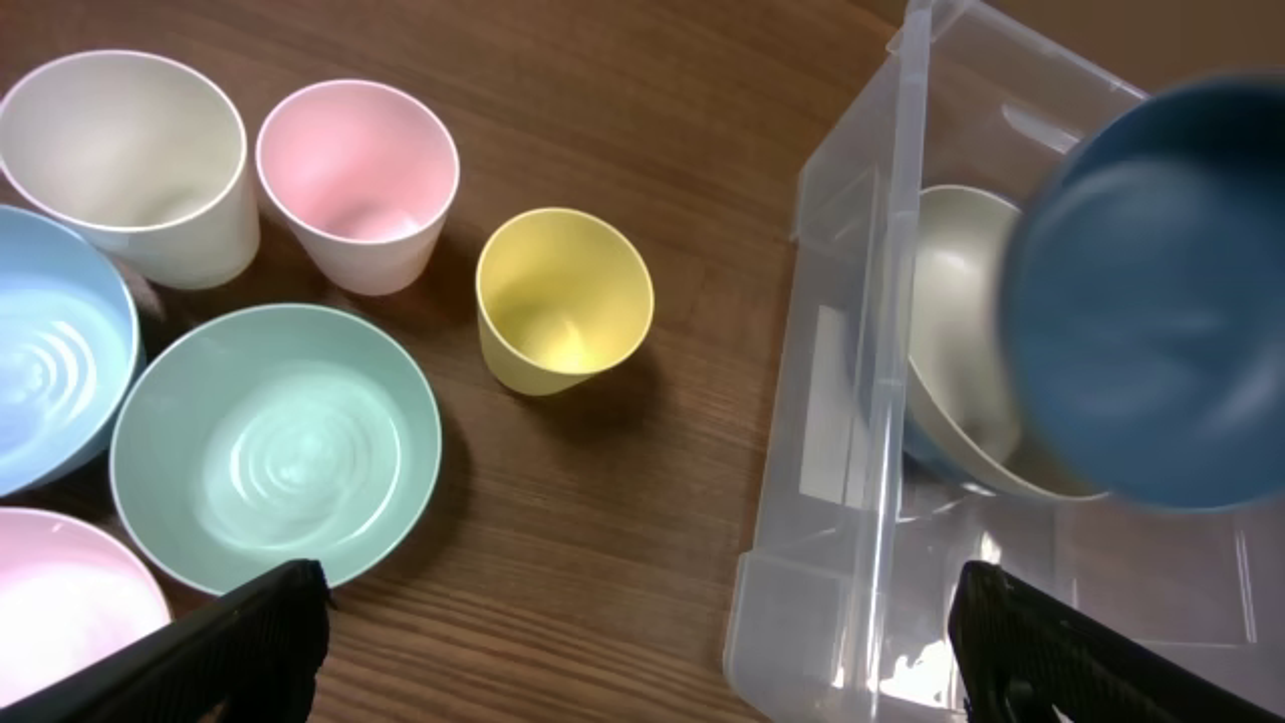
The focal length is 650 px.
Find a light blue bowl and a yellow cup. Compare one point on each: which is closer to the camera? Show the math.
Light blue bowl: at (69, 320), depth ~ 28.6 cm
Yellow cup: at (565, 282), depth ~ 33.6 cm
Depths: 28.6 < 33.6
Answer: light blue bowl
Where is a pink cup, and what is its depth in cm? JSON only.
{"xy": [358, 159], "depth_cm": 31.0}
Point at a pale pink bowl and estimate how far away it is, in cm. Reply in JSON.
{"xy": [83, 601], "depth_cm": 26.0}
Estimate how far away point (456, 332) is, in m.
0.341
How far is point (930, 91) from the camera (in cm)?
38.5
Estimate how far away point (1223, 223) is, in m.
0.291
